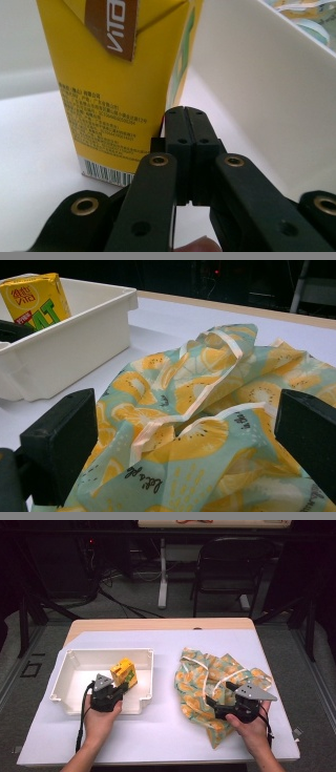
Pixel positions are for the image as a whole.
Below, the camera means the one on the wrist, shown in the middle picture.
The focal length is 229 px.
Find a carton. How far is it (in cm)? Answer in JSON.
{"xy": [35, 296], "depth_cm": 28.3}
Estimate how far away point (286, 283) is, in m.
1.721
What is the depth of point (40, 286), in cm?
27.8
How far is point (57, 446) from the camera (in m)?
0.064
